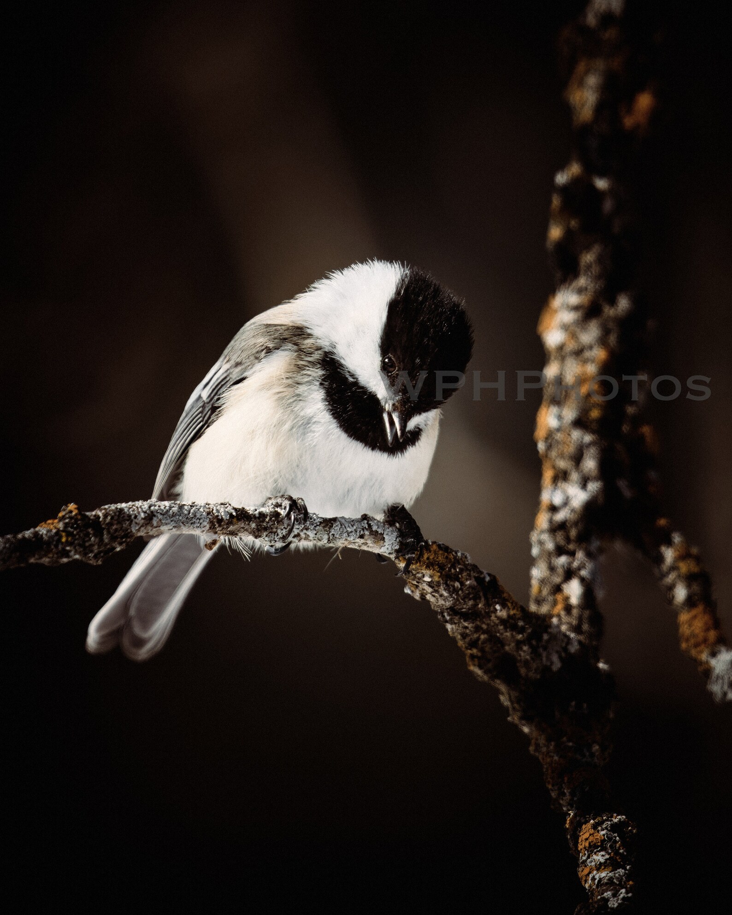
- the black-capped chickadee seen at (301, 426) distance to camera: 16.1 centimetres.
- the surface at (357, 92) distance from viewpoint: 20.4 centimetres.
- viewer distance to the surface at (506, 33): 21.7 centimetres.
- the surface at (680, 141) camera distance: 21.7 centimetres.
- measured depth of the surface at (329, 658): 21.2 centimetres.
